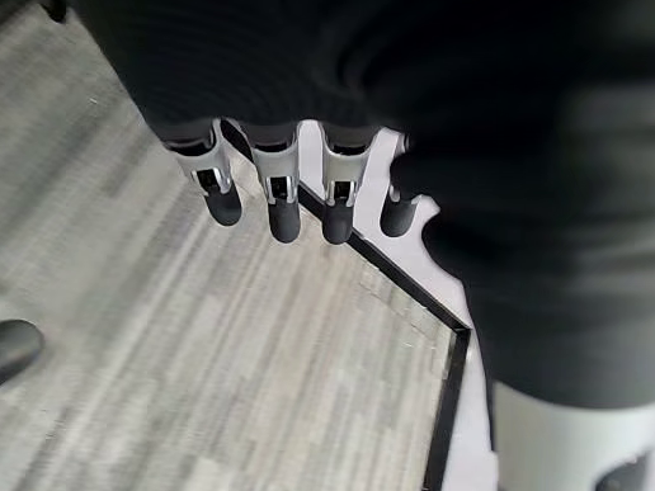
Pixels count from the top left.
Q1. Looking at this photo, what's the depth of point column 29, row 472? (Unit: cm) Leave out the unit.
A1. 46.7

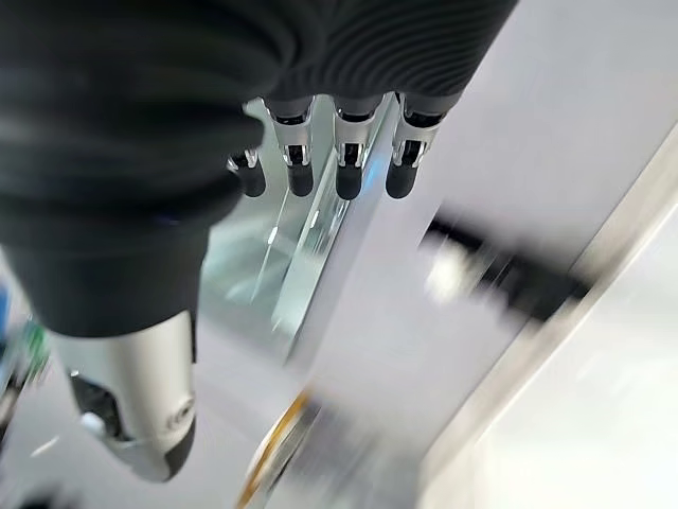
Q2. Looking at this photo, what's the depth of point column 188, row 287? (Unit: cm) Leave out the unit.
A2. 6.8

